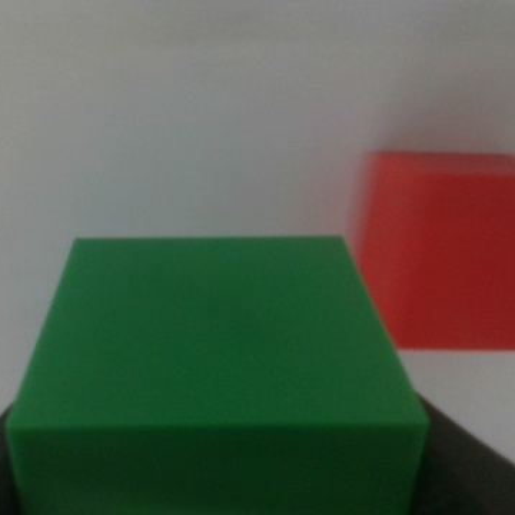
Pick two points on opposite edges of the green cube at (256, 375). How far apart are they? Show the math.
Real span ≈ 5.8 cm
Endpoints: (26, 375), (405, 375)
Span in the image = 405 - 26 = 379 px
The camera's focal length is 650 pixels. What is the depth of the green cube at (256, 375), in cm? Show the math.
Distance from the camera = focal length · real span / span in the image = 650 · 5.8 / 379 = 9.9 cm
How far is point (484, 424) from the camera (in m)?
0.246
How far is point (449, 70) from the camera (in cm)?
21.0
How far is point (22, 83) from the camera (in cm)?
20.7
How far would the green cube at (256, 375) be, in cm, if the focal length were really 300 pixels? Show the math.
Distance from the camera = focal length · real span / span in the image = 300 · 5.8 / 379 = 4.6 cm
